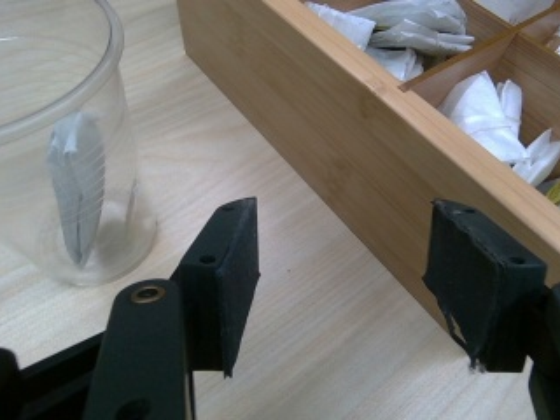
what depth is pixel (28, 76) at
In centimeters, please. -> Roughly 13.3 centimeters
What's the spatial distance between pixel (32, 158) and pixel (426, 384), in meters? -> Roughly 0.147 meters
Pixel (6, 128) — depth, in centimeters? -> Roughly 8.1 centimeters
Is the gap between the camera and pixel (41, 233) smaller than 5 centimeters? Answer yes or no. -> No
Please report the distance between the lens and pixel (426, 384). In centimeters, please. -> Roughly 14.3 centimeters
